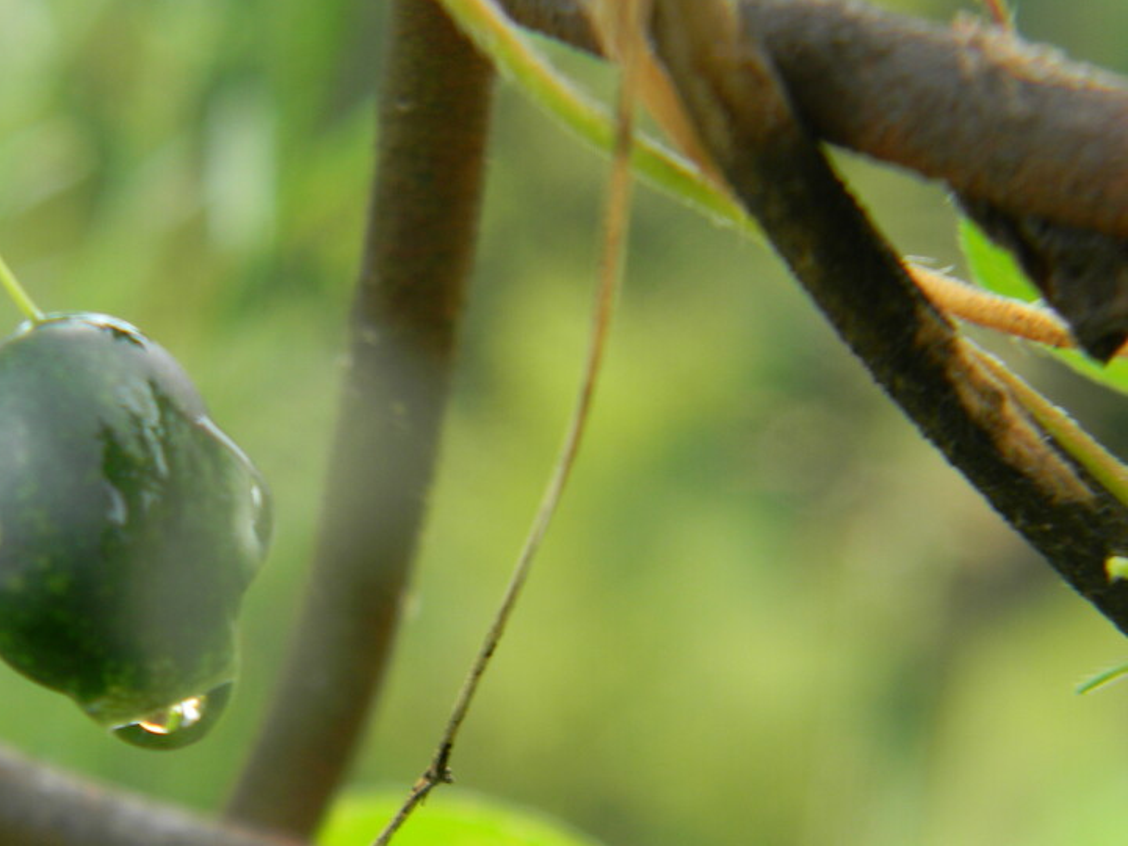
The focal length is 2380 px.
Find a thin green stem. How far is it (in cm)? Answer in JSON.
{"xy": [577, 420], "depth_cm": 7.6}
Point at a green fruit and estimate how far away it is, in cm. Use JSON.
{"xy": [105, 524], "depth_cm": 8.0}
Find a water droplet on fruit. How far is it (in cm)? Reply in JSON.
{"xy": [177, 723], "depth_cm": 8.5}
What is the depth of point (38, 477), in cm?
8.0
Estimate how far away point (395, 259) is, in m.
0.101
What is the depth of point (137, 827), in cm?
11.6
